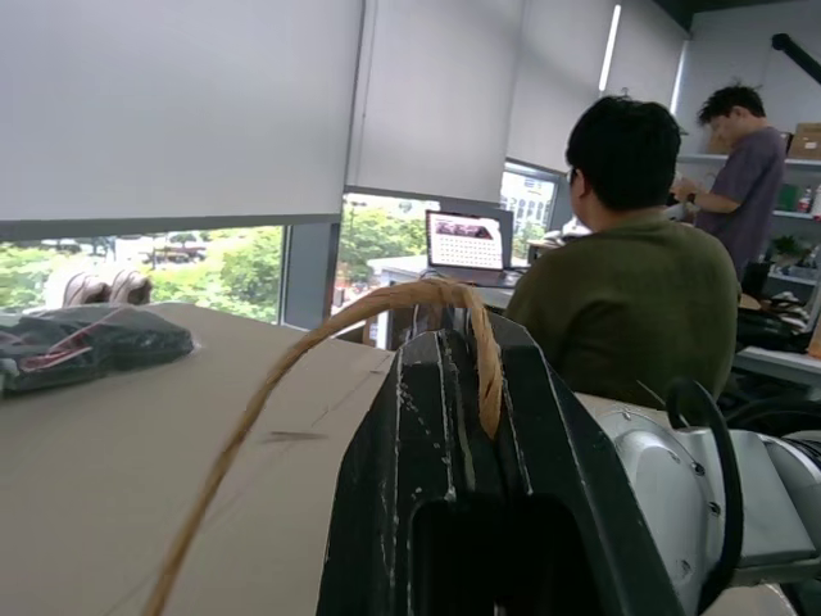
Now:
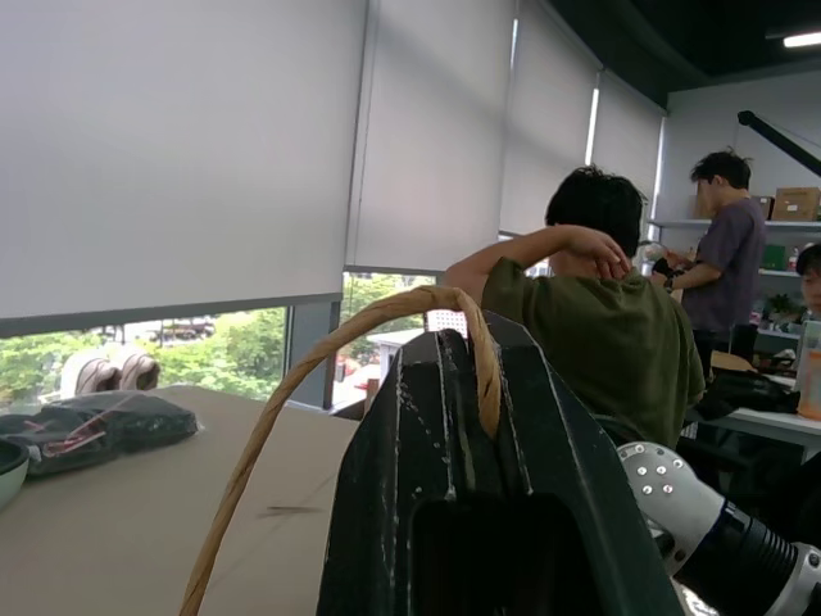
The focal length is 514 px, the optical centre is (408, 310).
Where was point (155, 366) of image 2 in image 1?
[147, 283]
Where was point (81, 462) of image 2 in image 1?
[66, 379]
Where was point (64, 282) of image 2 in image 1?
[42, 188]
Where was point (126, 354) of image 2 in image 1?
[115, 270]
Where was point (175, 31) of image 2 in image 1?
out of view
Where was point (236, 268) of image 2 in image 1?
[231, 183]
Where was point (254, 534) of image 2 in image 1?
[257, 459]
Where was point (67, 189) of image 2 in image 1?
[38, 80]
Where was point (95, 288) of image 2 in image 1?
[77, 196]
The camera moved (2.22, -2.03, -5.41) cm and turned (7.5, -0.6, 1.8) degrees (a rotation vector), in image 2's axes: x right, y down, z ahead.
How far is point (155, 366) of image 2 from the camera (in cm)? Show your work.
In image 1: (147, 283)
Lens distortion: small
With the camera's turn undone = (147, 283) rotated by (-7.5, 0.6, -1.8) degrees = (153, 358)
Shift in y = 358 − 366 = -8 px, too small to triangulate
Depth by eye ≈ 113.3 cm
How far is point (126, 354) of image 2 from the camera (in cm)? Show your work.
In image 1: (115, 270)
Lens distortion: small
With the camera's turn undone = (115, 270) rotated by (-7.5, 0.6, -1.8) degrees = (122, 347)
Shift in y = 347 − 354 = -7 px, too small to triangulate
Depth by eye ≈ 108.0 cm
